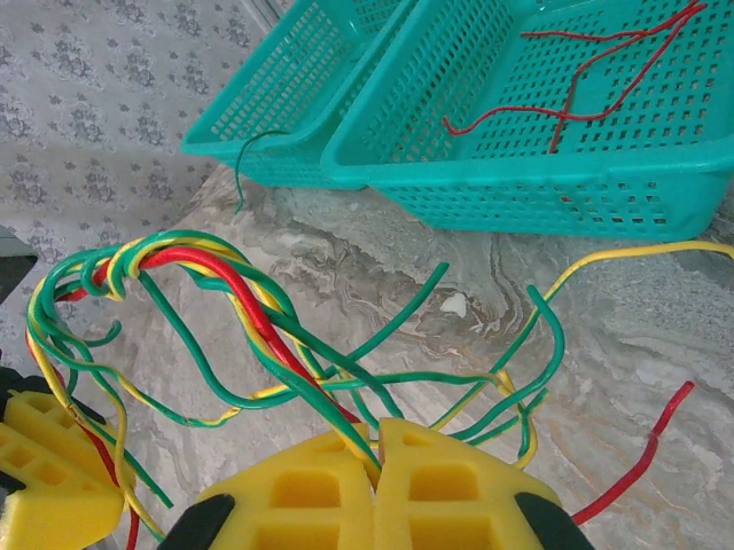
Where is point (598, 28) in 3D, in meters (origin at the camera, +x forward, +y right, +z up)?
(0.406, 0.210, 0.227)

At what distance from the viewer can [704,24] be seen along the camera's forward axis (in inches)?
13.38

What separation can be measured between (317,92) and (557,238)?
0.453 meters

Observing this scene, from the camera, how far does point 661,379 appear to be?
0.230 m

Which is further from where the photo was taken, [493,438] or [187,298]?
[187,298]

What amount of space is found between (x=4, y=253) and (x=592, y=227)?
29.5cm

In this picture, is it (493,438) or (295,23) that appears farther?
(295,23)

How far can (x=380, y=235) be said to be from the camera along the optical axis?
16.22 inches

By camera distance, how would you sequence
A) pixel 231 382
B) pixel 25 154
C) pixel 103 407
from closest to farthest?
pixel 231 382
pixel 103 407
pixel 25 154

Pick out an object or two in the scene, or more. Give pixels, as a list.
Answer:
- cables (247, 304)

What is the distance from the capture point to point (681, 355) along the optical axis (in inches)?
9.09

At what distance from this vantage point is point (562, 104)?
376mm

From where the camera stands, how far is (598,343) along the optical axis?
257mm

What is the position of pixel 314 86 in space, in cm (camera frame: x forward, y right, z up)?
(63.4, -7.6, 26.9)

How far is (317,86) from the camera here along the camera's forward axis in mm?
637

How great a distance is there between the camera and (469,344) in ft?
0.986

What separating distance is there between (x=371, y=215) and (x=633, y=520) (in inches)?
12.24

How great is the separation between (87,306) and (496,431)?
656 mm
